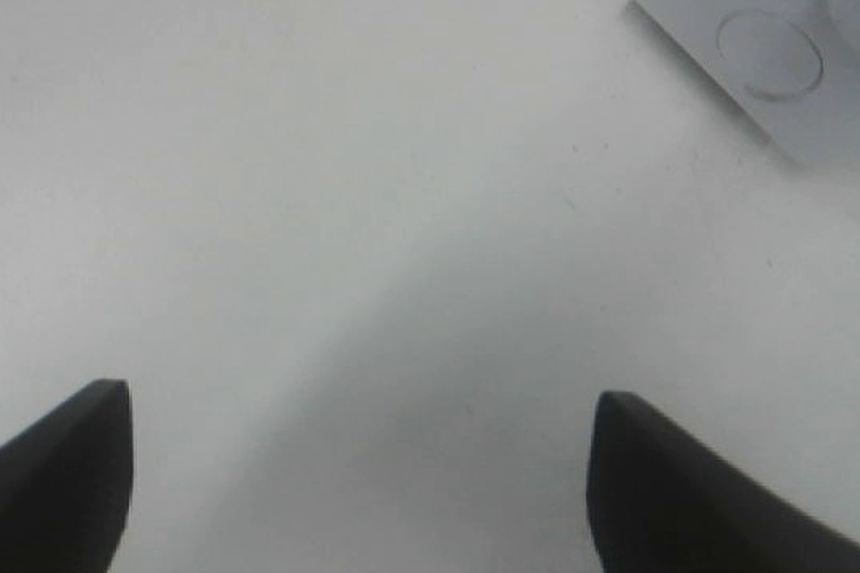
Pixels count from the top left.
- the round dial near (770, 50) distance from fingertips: 20.7 centimetres
